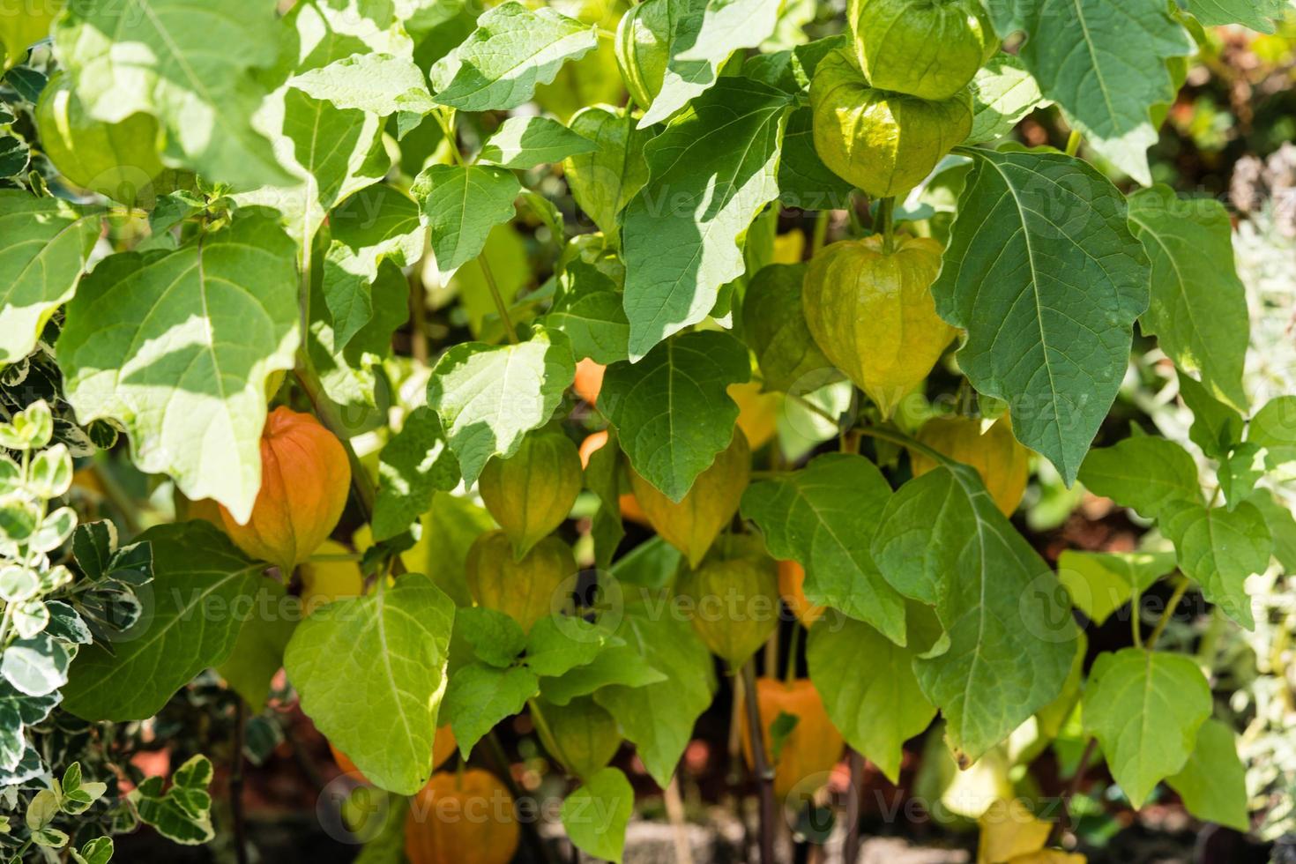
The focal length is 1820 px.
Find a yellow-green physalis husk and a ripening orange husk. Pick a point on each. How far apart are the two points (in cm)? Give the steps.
Yellow-green physalis husk: pixel (877, 314), depth ≈ 51.6 cm
Ripening orange husk: pixel (293, 491), depth ≈ 53.1 cm
Gap across the image ≈ 17.7 cm
Depth gap = 53.1 − 51.6 = 1.5 cm
Total distance = √(gap across the image² + depth gap²) = √(17.7² + 1.5²) = 17.8 cm
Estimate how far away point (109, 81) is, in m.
0.418
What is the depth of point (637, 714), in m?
0.575
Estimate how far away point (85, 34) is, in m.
0.424
